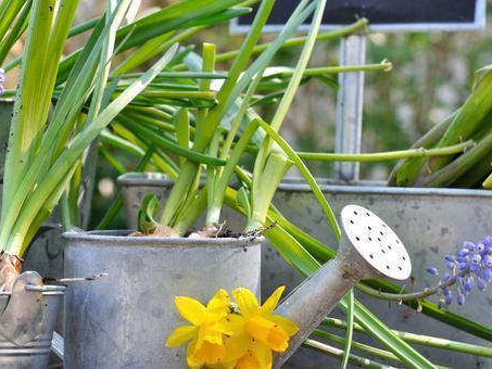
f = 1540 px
Prompt: Planning a pinch grasp on the long strap-shaped leaf at 82,145: how wide is it, in centimetres? Return JSON.
Response: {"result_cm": 0.8}

Prompt: will need to grip the metal post in background at 350,105, how wide is it
Answer in centimetres. Return JSON.
Response: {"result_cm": 1.9}

Prompt: What's the distance between the metal post in background at 350,105 and the green plant stem at 280,74, in centimetres? Return JSON.
Response: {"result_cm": 14.9}

Prompt: Looking at this photo, what's the depth of the green plant stem at 280,74, in centimetres? Return JSON.
Response: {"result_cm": 104.1}

